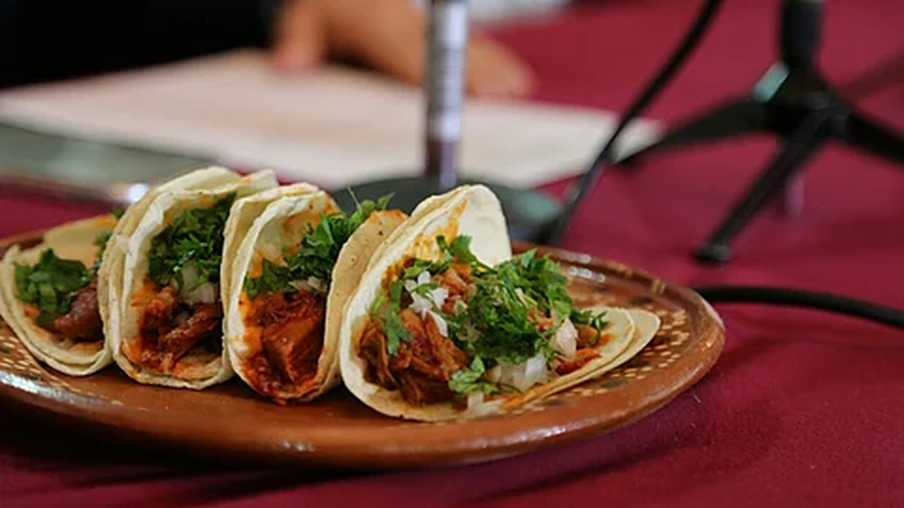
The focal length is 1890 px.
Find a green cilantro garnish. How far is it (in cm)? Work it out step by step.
Position in the image: (315, 253)
Edge pixels: (251, 298), (390, 196)
Apparent size = sqrt((390 - 251)^2 + (298 - 196)^2) = 172 px
Actual size: about 6.5 cm
Depth = focal length * actual size / apparent size = 1890 * 6.5 / 172 = 71.4 cm
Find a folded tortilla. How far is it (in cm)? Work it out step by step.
Position in the image: (441, 300)
Edge pixels: (347, 307), (641, 345)
Apparent size = sqrt((641 - 347)^2 + (345 - 307)^2) = 296 px
Actual size: about 10.6 cm
Depth = focal length * actual size / apparent size = 1890 * 10.6 / 296 = 67.7 cm
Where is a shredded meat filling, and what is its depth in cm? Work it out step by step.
Position in the image: (419, 350)
Edge pixels: (394, 388), (468, 268)
Apparent size = sqrt((468 - 394)^2 + (388 - 268)^2) = 141 px
Actual size: about 5.0 cm
Depth = focal length * actual size / apparent size = 1890 * 5.0 / 141 = 67.0 cm
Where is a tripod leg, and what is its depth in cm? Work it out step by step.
Position in the image: (767, 187)
Edge pixels: (703, 260), (825, 115)
Apparent size = sqrt((825 - 703)^2 + (260 - 115)^2) = 189 px
Actual size: about 10.6 cm
Depth = focal length * actual size / apparent size = 1890 * 10.6 / 189 = 106.0 cm
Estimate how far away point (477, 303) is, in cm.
68.5
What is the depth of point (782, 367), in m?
0.81
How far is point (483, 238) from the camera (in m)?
0.75
